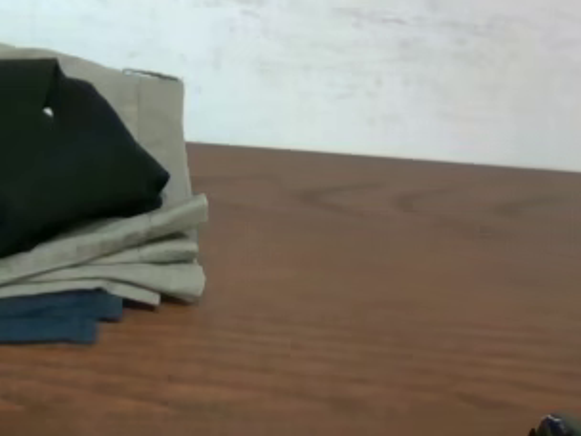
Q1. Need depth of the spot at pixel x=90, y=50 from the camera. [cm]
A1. It's about 54.7 centimeters away.

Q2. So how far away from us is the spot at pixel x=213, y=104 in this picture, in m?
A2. The spot at pixel x=213, y=104 sits about 0.597 meters away.

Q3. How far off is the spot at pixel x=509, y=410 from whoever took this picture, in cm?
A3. It's 36.8 centimeters away.

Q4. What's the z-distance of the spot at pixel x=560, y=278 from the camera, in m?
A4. 0.515 meters, roughly.

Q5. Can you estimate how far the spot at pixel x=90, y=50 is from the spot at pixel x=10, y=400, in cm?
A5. Close to 35.0 centimeters.

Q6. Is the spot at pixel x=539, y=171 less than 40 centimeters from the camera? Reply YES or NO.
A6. NO

